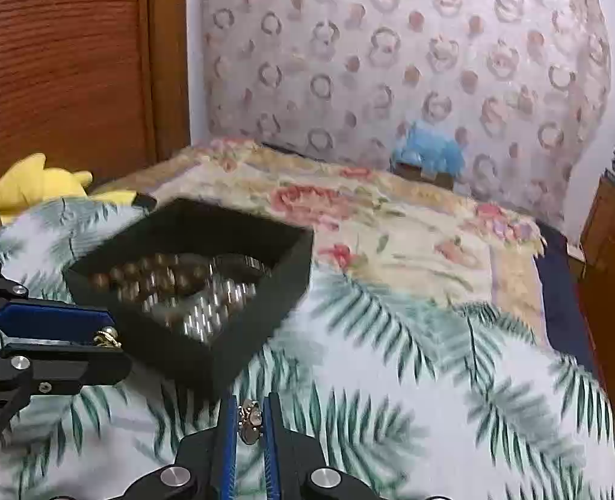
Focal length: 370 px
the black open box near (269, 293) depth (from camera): 0.216 m.
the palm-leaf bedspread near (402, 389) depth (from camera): 0.221 m.
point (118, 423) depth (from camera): 0.178 m.
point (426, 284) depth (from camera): 0.825 m.
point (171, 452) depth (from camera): 0.168 m.
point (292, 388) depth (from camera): 0.215 m.
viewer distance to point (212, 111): 2.273 m.
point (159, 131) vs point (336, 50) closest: Point (159, 131).
